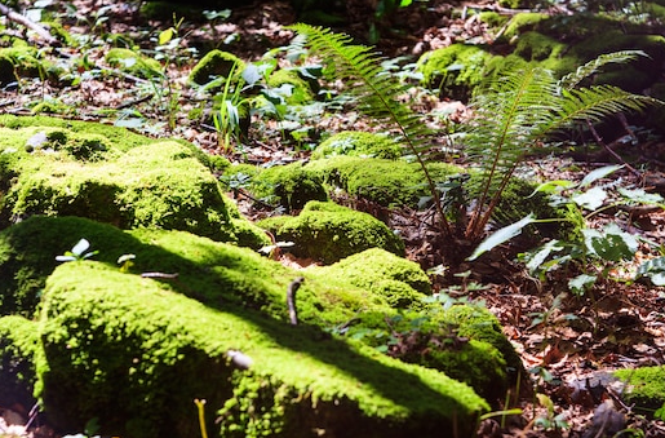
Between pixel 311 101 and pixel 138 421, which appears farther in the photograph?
pixel 311 101

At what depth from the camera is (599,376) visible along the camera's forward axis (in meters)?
2.85

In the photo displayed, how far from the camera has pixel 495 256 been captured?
3.90m

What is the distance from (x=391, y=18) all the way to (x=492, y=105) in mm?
4847

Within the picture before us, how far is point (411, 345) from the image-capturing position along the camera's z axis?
2.47m

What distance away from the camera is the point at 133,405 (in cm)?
218

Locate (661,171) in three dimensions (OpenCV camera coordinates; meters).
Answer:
(2.48, -0.36, 5.30)

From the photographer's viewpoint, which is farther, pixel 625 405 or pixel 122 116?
pixel 122 116

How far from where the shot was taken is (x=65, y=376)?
222 centimetres

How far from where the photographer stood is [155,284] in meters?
2.41

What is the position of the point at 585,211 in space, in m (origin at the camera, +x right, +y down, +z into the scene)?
(1.58, -0.05, 4.39)

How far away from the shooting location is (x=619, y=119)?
5.94m

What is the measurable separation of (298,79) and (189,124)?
1.25m

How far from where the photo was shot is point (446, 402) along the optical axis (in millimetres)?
2037

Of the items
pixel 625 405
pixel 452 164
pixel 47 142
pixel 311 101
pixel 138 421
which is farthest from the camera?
pixel 311 101

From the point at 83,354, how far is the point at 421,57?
5670 mm

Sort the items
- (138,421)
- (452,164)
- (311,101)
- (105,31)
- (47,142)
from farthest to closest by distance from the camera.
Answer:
(105,31), (311,101), (452,164), (47,142), (138,421)

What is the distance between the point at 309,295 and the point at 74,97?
397 centimetres

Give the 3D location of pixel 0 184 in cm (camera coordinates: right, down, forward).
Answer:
(-167, -18, 347)

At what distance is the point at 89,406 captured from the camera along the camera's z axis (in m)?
2.22

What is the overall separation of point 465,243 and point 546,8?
506cm

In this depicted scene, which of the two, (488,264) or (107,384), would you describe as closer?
(107,384)

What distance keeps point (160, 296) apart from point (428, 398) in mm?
925
